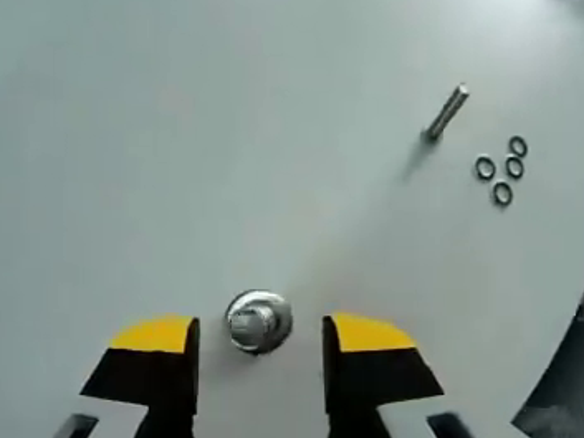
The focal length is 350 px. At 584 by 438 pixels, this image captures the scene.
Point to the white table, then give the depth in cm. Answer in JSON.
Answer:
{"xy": [199, 58], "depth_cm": 24.4}

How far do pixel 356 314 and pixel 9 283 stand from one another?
0.24 m

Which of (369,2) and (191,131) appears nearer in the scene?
(191,131)

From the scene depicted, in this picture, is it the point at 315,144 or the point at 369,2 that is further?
the point at 369,2

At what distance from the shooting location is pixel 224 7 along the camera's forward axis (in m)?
0.26

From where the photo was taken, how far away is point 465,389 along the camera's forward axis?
0.625ft

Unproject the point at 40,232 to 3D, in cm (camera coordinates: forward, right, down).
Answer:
(20.7, -18.0, 1.7)

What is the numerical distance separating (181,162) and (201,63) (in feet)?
0.28

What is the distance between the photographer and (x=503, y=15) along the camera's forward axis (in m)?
0.27

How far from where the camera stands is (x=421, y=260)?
0.689 feet

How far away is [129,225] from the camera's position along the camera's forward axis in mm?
211

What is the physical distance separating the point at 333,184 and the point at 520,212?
14.3cm

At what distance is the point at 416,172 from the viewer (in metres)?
0.22

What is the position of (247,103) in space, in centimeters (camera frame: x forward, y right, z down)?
(23.4, -3.1, -8.1)

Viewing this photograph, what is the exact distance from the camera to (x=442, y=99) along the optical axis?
23.8 centimetres

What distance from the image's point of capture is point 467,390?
7.49 inches

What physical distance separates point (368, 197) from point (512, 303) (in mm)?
129

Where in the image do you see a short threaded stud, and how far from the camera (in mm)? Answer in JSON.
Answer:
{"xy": [258, 323], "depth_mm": 140}

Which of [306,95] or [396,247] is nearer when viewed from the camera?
[396,247]
